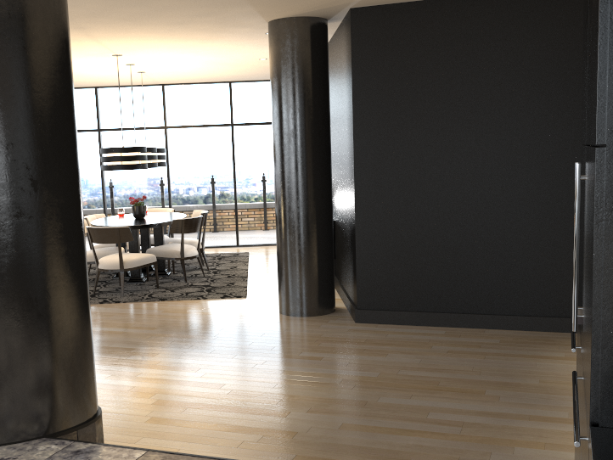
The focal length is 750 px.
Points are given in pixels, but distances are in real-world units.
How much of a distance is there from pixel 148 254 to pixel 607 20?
775 cm

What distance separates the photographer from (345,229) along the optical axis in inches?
291

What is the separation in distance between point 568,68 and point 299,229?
8.65 feet

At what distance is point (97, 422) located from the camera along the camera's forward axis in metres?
3.80

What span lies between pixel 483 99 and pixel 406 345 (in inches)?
82.4

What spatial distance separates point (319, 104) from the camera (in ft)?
22.7

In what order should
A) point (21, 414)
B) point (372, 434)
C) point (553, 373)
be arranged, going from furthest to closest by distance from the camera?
point (553, 373) > point (372, 434) > point (21, 414)

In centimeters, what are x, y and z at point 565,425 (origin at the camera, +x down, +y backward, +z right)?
(107, -413, 142)

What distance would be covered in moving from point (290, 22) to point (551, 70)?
2275 millimetres

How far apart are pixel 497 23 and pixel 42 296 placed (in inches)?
169

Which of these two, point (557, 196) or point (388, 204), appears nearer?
point (557, 196)

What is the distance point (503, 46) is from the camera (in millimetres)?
6118

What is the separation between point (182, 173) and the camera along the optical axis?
12484mm

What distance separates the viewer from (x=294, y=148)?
6.90 metres

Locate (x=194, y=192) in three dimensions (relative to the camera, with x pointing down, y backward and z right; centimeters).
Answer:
(-63, -1252, -189)

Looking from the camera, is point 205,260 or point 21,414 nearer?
point 21,414

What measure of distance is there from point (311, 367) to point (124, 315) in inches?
107

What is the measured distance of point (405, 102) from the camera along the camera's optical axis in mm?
6409

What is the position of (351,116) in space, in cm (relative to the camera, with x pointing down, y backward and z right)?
(-100, -668, 39)

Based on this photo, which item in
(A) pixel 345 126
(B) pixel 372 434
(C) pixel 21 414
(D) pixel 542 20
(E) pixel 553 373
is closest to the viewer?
(C) pixel 21 414

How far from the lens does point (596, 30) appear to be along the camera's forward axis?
4.54ft

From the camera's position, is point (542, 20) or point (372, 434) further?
point (542, 20)

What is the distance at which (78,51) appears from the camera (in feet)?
27.1
